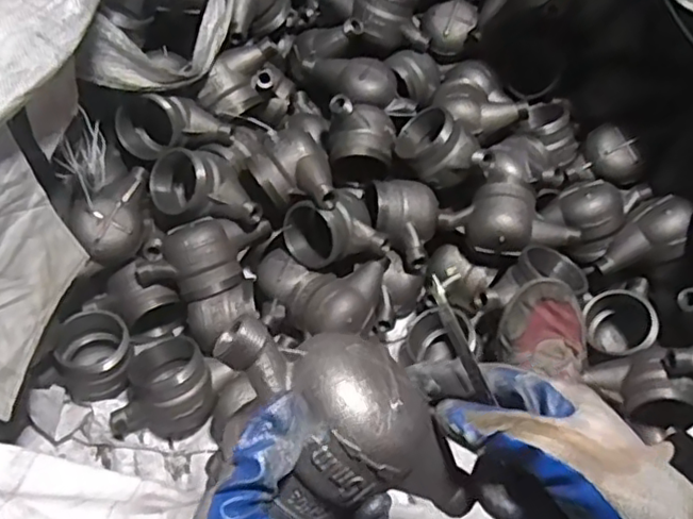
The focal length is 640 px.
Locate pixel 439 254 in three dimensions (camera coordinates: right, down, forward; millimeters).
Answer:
(114, -6, 793)

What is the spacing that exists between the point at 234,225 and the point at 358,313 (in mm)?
178

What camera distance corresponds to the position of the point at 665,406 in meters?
0.630

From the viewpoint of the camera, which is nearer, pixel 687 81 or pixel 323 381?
pixel 323 381

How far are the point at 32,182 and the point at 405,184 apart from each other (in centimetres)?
39.1

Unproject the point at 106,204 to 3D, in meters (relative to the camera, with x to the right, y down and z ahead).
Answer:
(-0.267, -0.061, 0.715)

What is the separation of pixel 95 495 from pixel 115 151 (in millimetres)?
399

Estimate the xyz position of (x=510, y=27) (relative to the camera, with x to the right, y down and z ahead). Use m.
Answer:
(0.224, -0.317, 0.877)

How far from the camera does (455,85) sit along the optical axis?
0.854 metres

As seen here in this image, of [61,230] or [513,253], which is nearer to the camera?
[61,230]

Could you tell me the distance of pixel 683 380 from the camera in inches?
24.88

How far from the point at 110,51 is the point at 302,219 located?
281 millimetres

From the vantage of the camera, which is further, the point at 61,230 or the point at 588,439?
the point at 61,230

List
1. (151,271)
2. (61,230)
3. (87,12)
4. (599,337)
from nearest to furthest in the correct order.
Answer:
1. (87,12)
2. (61,230)
3. (151,271)
4. (599,337)

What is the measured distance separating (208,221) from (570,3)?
50.7 cm

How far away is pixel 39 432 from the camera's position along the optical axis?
2.293ft

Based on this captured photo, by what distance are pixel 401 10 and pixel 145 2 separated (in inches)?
12.84

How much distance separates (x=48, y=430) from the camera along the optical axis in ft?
2.287

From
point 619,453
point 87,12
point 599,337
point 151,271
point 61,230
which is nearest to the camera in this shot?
point 619,453

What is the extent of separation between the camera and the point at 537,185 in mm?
763

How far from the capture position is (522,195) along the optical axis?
2.434 feet

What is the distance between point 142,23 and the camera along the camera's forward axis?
0.798 meters

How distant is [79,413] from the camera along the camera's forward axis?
709mm
